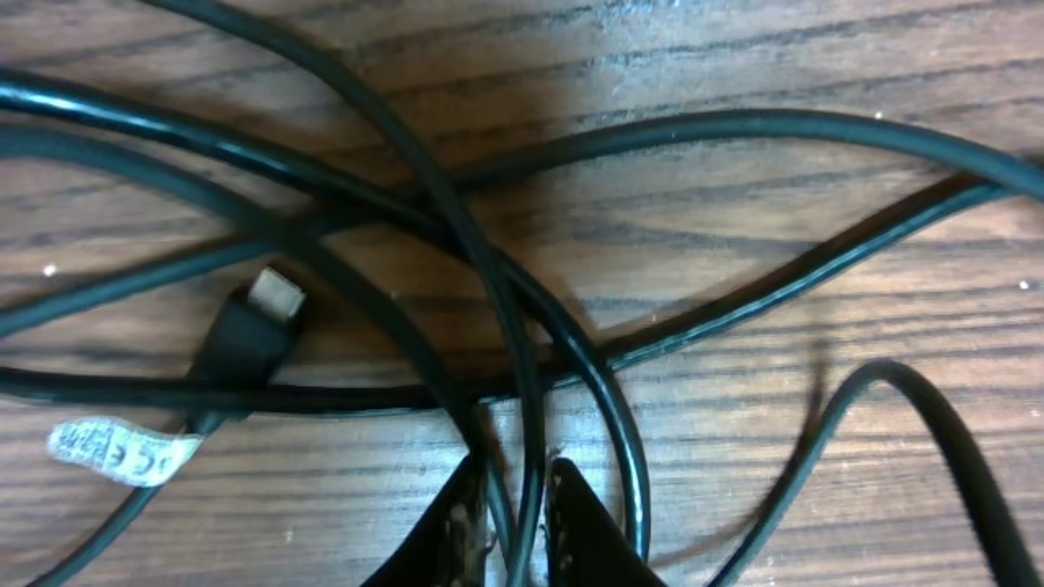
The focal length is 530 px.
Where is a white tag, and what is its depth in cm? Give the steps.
Position in the image: (136, 455)
Edges: (49, 436), (183, 464)
Apparent size = sqrt((183 - 49)**2 + (464 - 436)**2) = 137 px
True size ~ 2.4 cm
Distance = focal length * true size / apparent size = 530 * 2.4 / 137 = 9.3 cm
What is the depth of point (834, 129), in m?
0.082
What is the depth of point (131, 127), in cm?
7.5
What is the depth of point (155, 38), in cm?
7.4
